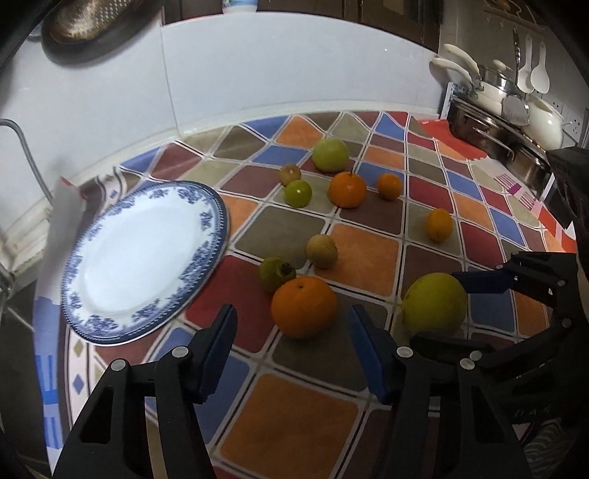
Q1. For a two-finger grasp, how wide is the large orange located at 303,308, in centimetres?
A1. 4.1 cm

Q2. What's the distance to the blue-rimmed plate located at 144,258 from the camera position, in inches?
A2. 7.6 in

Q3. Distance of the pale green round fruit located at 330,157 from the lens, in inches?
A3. 10.7 in

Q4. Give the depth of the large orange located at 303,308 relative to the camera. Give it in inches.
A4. 5.2 in

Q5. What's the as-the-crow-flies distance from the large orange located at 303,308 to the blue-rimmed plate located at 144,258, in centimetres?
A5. 17.0 cm

